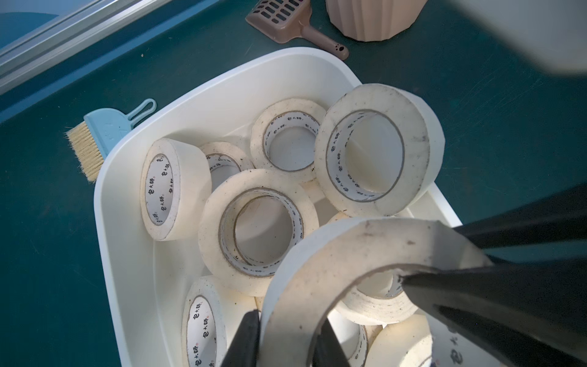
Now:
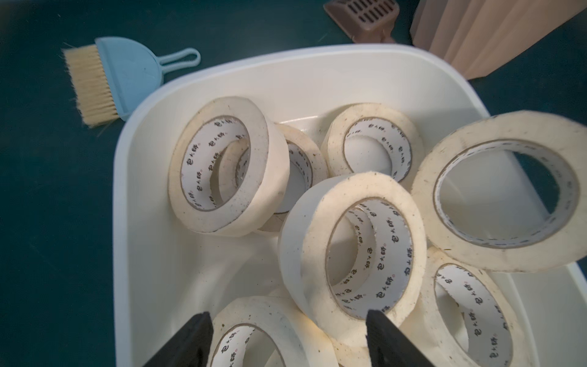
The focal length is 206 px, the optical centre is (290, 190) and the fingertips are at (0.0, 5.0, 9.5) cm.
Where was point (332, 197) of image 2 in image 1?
[215, 197]
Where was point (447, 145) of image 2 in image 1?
[325, 125]
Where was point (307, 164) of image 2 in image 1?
[238, 168]
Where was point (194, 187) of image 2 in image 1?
[159, 208]
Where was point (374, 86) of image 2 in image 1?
[278, 86]
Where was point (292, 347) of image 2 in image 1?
[214, 304]
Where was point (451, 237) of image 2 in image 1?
[344, 199]
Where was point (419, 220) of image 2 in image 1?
[303, 194]
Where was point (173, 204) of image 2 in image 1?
[145, 224]
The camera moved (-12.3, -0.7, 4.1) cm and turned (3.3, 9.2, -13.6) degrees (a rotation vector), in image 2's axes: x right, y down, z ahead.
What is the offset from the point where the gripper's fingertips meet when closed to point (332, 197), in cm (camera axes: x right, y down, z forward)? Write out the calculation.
Same point in image 1: (215, 197)
Lens distortion: small
Corrected for the turn = (215, 197) rotated by (-3.3, -9.2, 13.6) degrees = (174, 186)
Shift in x = 174 - 332 = -158 px
Pixels from centre = 174 - 290 = -116 px
Depth = (focal length * move right - pixels from centre * move ahead) / shift = (206 * (-12.3) - (-116) * 4.1) / (-158) = (-2533.8 - (-475.6)) / (-158) = -2058.2 / (-158) = 13.0 cm
Right of the camera = (x - centre x) * depth / focal length = (332 - 290) * 13.0 / 206 = 2.7 cm
Down from the camera = (y - centre y) * depth / focal length = (197 - 190) * 13.0 / 206 = 0.4 cm
Offset = (right, down, depth) - fingertips = (2.7, 0.4, 13.0) - (0.0, 5.0, 9.5) = (2.7, -4.6, 3.5) cm
Is that point where the fingertips would close? no
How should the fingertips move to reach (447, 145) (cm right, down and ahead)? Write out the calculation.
Same point in image 1: (325, 125)
Lens distortion: small
Corrected for the turn = (325, 125) rotated by (-3.3, -9.2, 13.6) degrees = (304, 145)
Shift in x = 304 - 447 = -143 px
Pixels from centre = 304 - 290 = 14 px
Depth = (focal length * move right - pixels from centre * move ahead) / shift = (206 * (-12.3) - 14 * 4.1) / (-143) = (-2533.8 - 57.4) / (-143) = -2591.2 / (-143) = 18.1 cm
Right of the camera ~ 13.9 cm
Down from the camera ~ -3.8 cm
Offset = (right, down, depth) - fingertips = (13.9, -3.8, 18.1) - (0.0, 5.0, 9.5) = (13.9, -8.8, 8.6) cm
Is that point where the fingertips would close? no
